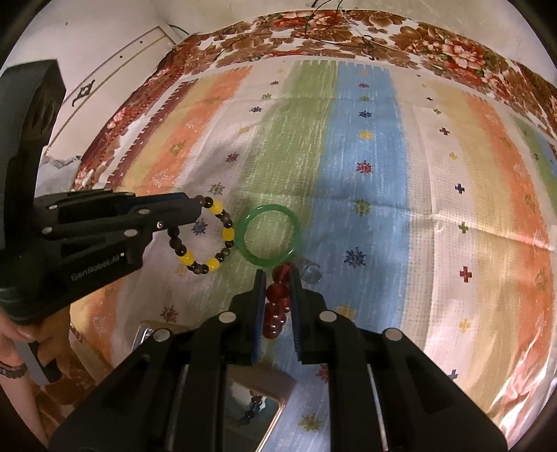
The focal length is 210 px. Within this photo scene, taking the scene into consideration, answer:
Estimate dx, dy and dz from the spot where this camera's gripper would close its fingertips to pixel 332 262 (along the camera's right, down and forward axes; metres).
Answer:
(0.054, 0.001, 0.082)

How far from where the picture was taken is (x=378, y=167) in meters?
0.245

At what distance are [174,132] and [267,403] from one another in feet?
1.586

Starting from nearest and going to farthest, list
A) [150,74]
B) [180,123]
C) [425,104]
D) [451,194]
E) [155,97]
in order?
[451,194], [425,104], [180,123], [155,97], [150,74]

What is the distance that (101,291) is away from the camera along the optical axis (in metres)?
0.243

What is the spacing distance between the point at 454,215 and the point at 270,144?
0.271 meters

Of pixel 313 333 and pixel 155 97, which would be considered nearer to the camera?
pixel 313 333

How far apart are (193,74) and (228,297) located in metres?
0.703

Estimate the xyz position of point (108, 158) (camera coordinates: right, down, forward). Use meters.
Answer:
(-0.473, -0.186, 0.432)

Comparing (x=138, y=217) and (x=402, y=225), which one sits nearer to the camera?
(x=138, y=217)

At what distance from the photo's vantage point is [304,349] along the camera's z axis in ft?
0.221

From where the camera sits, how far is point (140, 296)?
0.231 meters

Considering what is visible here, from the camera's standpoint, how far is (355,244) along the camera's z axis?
0.214m

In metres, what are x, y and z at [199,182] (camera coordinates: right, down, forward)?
(-0.116, -0.063, 0.297)

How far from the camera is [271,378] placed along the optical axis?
14.7cm

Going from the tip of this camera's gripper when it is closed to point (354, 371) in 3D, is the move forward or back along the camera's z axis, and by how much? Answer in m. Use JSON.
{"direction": "back", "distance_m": 0.079}

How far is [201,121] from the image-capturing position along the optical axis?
375mm

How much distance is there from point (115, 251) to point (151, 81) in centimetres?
94.4

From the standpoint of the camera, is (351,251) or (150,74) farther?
(150,74)

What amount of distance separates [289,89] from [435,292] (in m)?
0.417

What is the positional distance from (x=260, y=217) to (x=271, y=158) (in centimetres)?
9.3

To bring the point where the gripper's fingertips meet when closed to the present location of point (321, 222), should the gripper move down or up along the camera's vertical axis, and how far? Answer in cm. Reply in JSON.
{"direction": "up", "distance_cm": 4.0}

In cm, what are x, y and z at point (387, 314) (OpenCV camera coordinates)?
(10.5, 8.6, 17.3)

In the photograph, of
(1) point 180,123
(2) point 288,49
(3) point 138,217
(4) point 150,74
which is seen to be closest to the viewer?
(3) point 138,217

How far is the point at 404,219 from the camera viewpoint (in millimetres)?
210

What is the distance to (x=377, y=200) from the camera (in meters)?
0.227

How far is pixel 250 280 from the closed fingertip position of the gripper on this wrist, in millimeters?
101
